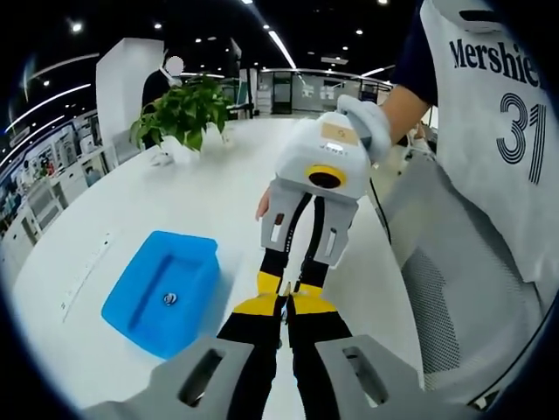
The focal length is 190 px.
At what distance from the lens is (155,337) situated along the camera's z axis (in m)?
0.150

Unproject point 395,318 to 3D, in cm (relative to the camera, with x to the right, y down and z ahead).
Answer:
(15.3, 14.4, 18.2)

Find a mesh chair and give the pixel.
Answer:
(472, 298)

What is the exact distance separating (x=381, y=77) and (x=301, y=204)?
6.924m

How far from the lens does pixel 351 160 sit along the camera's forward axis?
0.375 ft

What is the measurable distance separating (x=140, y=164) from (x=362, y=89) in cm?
658.4

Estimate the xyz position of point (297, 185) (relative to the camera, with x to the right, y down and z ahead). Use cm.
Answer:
(1.4, -2.3, 16.9)

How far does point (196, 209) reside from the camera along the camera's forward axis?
385mm

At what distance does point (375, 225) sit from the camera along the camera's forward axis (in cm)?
34.3

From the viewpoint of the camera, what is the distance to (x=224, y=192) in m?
0.448

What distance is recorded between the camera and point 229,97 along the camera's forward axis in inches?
23.23

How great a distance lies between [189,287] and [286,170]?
0.693 ft

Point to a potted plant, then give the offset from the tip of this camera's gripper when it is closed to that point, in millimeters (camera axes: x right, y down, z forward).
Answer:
[183, 108], offset (-307, -375, 332)

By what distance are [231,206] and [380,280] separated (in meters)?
0.326

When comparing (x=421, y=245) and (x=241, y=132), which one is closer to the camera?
(x=421, y=245)

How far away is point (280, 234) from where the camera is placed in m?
0.166

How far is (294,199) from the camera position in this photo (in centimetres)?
17.3

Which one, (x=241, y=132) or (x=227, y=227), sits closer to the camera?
(x=227, y=227)

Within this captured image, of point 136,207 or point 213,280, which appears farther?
point 136,207
